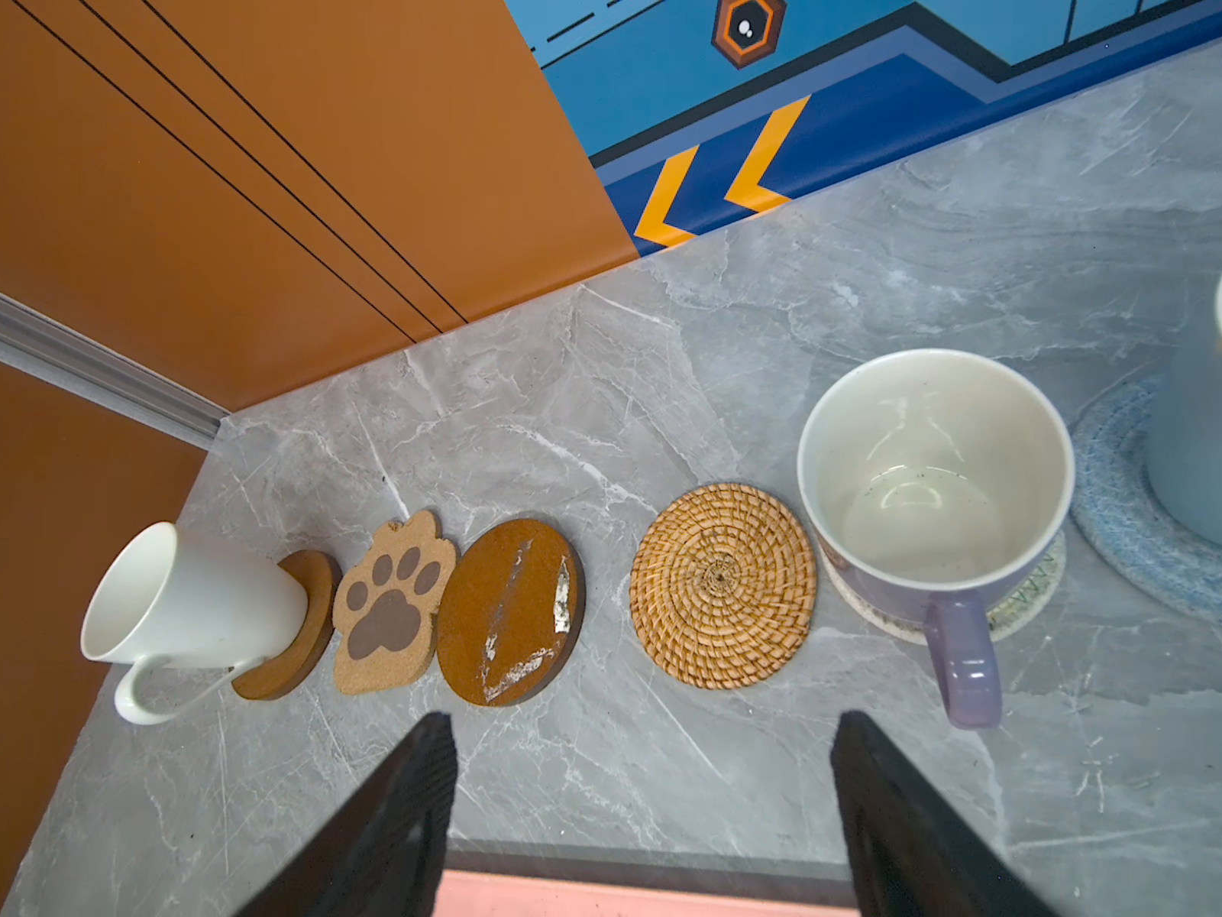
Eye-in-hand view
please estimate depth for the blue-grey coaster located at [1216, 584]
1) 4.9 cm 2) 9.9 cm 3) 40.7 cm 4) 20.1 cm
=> 4
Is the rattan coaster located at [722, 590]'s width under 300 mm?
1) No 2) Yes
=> 2
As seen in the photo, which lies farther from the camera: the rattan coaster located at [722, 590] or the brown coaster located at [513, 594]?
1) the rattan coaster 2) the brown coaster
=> 2
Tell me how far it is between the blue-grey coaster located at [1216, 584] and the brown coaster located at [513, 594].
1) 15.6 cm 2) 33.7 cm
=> 2
